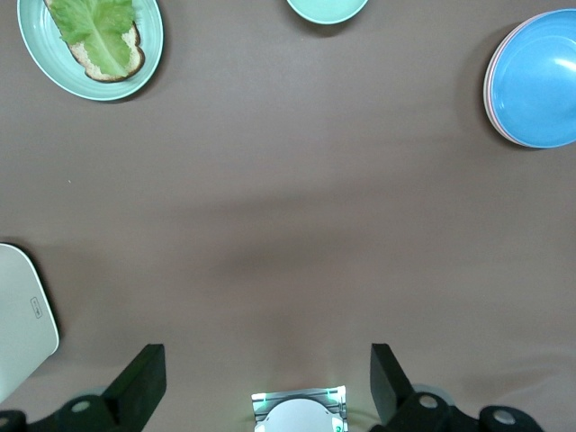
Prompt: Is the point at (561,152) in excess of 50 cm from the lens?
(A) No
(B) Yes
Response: B

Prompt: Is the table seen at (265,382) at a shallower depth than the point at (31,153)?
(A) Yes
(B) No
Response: B

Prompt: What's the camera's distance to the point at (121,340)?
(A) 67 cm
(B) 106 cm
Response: A

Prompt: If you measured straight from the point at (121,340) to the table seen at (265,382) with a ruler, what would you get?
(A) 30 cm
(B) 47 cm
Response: A

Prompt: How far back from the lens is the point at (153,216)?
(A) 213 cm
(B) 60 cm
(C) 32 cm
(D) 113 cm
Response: B

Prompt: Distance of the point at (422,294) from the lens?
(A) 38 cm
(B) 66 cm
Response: B

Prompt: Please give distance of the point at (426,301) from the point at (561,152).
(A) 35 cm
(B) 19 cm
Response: A

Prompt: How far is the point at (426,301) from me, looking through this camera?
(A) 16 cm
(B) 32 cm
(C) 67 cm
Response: C

